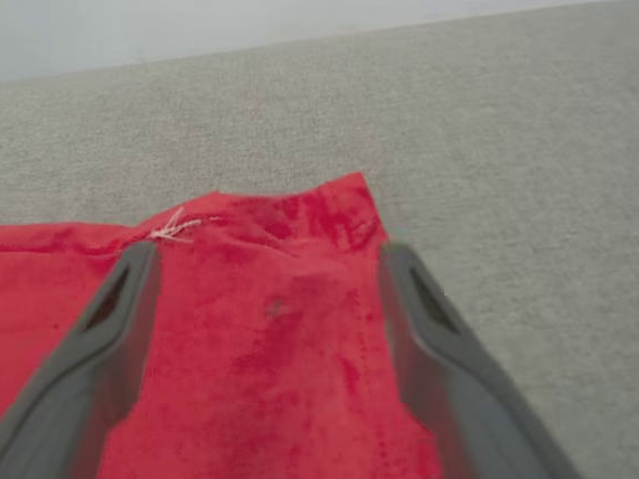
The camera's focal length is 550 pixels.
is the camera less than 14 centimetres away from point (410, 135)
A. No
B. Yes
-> A
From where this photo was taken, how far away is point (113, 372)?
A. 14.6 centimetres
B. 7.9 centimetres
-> B
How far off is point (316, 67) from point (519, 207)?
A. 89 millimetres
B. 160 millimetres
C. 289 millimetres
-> B
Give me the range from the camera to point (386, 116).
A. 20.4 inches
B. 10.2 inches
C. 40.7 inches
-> B
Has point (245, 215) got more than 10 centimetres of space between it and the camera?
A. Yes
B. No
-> A
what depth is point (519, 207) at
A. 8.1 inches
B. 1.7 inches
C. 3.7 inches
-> A
